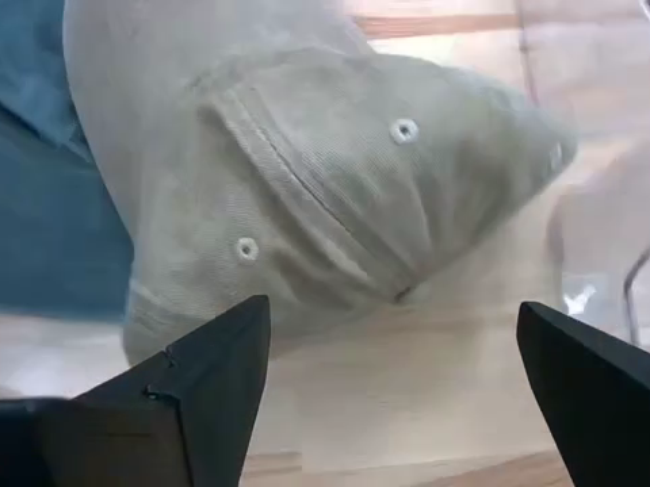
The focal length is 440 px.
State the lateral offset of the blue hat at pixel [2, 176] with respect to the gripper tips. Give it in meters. left: 0.20
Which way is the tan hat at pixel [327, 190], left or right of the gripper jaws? left
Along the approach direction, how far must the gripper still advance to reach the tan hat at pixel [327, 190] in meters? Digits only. 0.04
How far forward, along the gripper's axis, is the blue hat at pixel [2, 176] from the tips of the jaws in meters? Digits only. 0.12
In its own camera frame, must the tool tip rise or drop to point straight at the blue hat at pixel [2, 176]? up
